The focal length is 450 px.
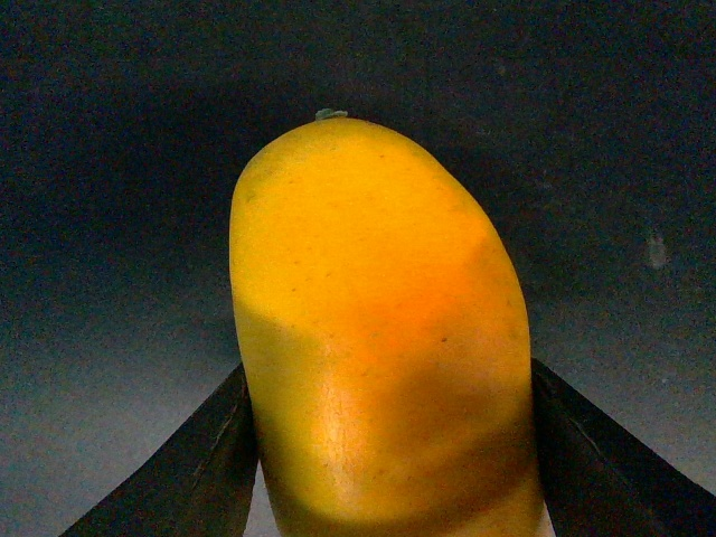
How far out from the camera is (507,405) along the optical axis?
78 mm

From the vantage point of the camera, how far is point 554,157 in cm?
12.9

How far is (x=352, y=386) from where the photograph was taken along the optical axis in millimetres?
72

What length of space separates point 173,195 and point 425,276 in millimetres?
86

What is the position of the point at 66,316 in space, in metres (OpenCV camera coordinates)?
(-0.084, 0.012, 0.127)

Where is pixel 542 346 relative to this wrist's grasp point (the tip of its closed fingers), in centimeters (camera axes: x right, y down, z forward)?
(4.5, -0.2, 2.7)

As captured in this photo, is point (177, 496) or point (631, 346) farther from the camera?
point (631, 346)

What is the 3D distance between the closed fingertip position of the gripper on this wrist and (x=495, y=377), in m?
0.03

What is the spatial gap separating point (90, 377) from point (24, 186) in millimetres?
59

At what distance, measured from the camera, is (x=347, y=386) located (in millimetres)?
72

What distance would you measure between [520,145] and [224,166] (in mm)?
86

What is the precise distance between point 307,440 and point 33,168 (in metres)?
0.12

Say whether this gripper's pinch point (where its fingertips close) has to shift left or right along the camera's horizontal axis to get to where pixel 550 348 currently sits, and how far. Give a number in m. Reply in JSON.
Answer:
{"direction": "right", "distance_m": 0.048}

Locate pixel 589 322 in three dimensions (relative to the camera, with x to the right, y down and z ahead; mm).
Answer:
(67, 14, 128)

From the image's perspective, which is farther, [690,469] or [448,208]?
[690,469]

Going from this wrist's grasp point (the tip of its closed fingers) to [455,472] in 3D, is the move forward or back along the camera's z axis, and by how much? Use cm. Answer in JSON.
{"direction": "back", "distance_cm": 2.6}

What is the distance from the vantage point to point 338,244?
0.246 ft

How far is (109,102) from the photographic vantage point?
0.13 metres

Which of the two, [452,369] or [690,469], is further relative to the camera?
[690,469]

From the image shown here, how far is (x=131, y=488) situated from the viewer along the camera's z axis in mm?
62

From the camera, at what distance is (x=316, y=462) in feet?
0.24

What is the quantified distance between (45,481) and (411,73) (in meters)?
0.16

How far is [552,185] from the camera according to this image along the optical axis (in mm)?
129

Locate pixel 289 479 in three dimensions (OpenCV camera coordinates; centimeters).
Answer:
(-1.2, 3.6, 7.7)
